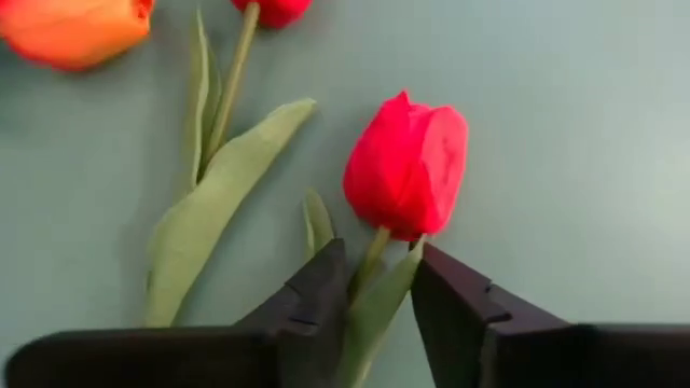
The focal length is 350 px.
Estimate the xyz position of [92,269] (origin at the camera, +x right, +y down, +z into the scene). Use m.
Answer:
(-0.082, 0.024, 0.110)

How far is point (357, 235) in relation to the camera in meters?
0.114

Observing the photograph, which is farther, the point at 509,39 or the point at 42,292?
the point at 509,39

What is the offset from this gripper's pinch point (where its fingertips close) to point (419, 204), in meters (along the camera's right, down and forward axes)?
(0.007, -0.016, -0.017)

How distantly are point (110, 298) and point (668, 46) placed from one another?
21.7 centimetres

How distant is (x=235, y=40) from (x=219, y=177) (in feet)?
0.191

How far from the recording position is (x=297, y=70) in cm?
12.7

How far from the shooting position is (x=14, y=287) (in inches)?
4.25

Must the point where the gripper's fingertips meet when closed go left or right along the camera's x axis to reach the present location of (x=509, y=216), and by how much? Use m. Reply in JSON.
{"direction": "right", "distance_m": 0.042}

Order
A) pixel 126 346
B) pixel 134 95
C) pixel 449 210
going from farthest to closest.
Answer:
pixel 134 95
pixel 449 210
pixel 126 346

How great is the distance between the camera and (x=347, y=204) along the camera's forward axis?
116 mm

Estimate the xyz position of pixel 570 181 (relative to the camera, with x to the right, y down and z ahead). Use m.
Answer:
(0.075, -0.004, 0.120)

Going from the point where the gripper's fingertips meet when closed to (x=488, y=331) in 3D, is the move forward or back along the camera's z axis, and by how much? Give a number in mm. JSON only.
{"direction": "back", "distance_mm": 50}

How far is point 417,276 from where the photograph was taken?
0.095 meters

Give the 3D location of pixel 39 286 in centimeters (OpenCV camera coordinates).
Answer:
(-9.8, 2.9, 10.8)

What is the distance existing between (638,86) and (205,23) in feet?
0.537

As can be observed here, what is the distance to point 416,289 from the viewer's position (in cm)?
9.7

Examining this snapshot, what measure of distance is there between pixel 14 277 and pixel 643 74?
22.7cm

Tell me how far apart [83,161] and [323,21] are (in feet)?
0.322

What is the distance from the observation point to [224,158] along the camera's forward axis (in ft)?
0.344

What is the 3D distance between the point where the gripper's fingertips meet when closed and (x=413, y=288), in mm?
15

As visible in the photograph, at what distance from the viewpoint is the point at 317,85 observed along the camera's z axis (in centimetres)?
12.6

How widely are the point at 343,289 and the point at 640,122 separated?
0.123 meters

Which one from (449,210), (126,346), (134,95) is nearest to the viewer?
(126,346)

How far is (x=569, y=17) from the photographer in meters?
0.135

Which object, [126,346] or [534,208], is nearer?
[126,346]

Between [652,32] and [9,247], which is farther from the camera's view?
[652,32]
